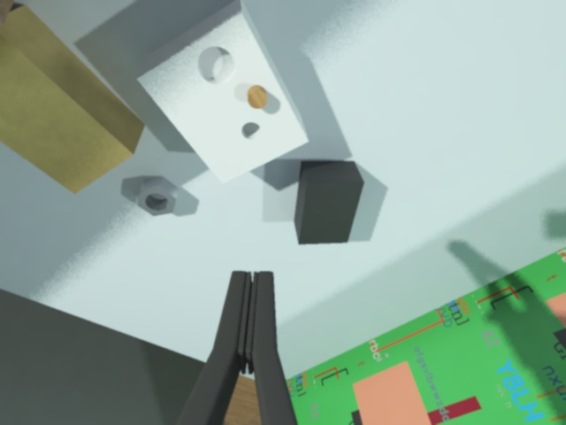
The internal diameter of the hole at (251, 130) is 1.4 cm.
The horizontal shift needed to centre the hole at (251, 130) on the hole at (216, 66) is 5.0 cm.
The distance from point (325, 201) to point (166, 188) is 14.7 cm.
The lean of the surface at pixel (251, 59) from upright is 90 deg.
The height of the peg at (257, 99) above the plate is 0.9 cm.
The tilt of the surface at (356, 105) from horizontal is 0 deg.
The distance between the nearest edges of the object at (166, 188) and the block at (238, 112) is 5.8 cm.
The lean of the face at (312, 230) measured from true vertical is 90 deg.
